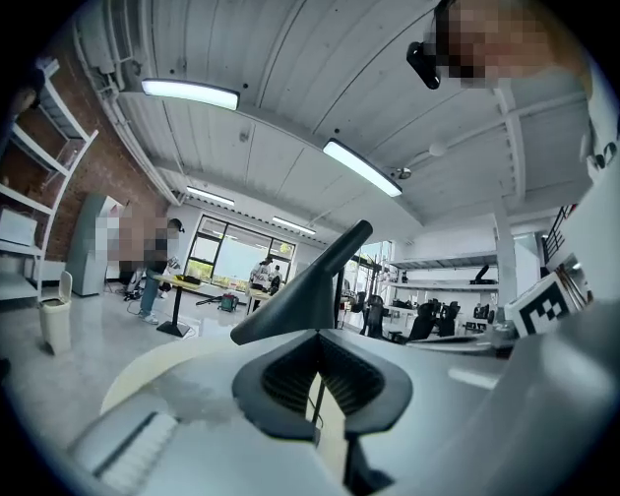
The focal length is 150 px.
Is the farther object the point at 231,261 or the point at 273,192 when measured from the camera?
the point at 231,261

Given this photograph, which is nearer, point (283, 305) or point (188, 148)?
point (283, 305)

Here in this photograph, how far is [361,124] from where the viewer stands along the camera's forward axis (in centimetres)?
121.8

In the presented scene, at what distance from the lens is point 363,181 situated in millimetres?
2029

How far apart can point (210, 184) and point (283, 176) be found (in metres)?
1.567

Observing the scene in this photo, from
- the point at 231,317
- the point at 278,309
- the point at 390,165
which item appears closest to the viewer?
the point at 278,309

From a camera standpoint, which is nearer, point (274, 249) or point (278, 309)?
point (278, 309)

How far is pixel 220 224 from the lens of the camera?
3861mm

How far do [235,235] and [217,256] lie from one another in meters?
0.769

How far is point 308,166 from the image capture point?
200.1 cm

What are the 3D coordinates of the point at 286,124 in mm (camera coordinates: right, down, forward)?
(-245, -1310, 1307)

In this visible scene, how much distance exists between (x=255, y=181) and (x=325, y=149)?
1718 mm

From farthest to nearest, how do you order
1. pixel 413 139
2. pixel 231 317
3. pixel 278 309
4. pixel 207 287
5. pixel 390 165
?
pixel 207 287, pixel 231 317, pixel 390 165, pixel 413 139, pixel 278 309

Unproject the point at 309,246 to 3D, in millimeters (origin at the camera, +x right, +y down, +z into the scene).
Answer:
(-15, -46, 4625)

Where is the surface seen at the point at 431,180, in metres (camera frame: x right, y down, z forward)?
(1.631, -0.924, 1.575)

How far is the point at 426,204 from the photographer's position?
80.06 inches

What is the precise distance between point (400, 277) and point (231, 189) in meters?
3.588

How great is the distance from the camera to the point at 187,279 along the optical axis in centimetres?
162.3

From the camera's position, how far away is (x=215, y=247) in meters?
3.786

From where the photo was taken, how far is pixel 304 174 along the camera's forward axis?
2171mm

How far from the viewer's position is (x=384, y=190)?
163.1 centimetres

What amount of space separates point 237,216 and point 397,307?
14.502ft

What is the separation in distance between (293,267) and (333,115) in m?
3.731
